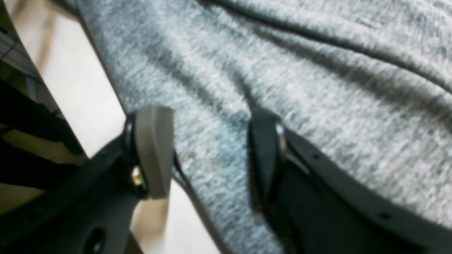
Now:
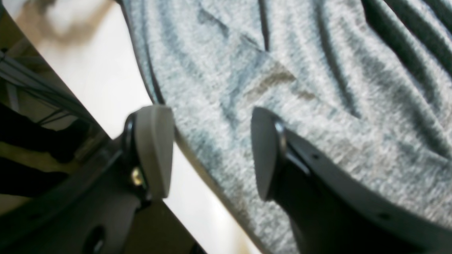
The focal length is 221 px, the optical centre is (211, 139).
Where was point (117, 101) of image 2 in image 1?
[110, 122]
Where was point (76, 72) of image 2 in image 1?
[60, 76]
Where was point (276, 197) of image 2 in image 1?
on the gripper
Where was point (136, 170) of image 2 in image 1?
on the gripper
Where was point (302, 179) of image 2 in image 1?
on the gripper
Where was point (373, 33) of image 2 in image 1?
out of view
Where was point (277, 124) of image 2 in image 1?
on the gripper
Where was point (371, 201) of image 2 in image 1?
on the gripper
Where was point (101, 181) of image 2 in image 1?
on the gripper
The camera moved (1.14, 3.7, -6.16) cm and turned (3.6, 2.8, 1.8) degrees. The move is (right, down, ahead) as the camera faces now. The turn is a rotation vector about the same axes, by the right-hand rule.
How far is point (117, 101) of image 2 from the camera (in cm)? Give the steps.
Same point in image 1: (110, 122)
Lens distortion: small
Without the rotation = (110, 122) rotated by (-3.6, -2.8, -1.8) degrees = (97, 139)
Shift in y = 139 - 101 = 38 px
Pixels from centre = 139 - 139 = 0 px
Depth = (focal length · move down - pixels from centre · move ahead) / shift = (221 · 3.7 - 0 · (-6.16)) / 38 = (817.7 - 0) / 38 = 817.7 / 38 = 21.5 cm
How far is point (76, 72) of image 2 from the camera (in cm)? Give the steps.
Same point in image 1: (60, 76)
Lens distortion: small
Without the rotation = (60, 76) rotated by (-3.6, -2.8, -1.8) degrees = (44, 94)
Shift in x = 44 - 76 = -32 px
Pixels from centre = 44 - 211 = -167 px
Depth = (focal length · move right - pixels from centre · move ahead) / shift = (221 · 1.14 - (-167) · (-6.16)) / (-32) = (251.94 - 1028.72) / (-32) = -776.78 / (-32) = 24.3 cm
